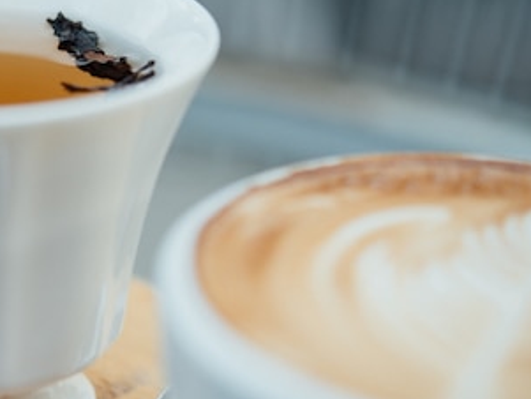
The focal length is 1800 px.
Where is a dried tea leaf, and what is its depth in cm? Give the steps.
Location: (96, 57)
Edge pixels: (46, 20), (140, 82)
Size in pixels = sqrt((140 - 46)**2 + (82 - 20)**2) = 113 px
Actual size ~ 2.2 cm
Distance from the camera = focal length * actual size / size in pixels = 1800 * 2.2 / 113 = 35.0 cm
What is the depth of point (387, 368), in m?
0.262
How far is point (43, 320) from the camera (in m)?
0.320
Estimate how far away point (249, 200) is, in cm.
30.1
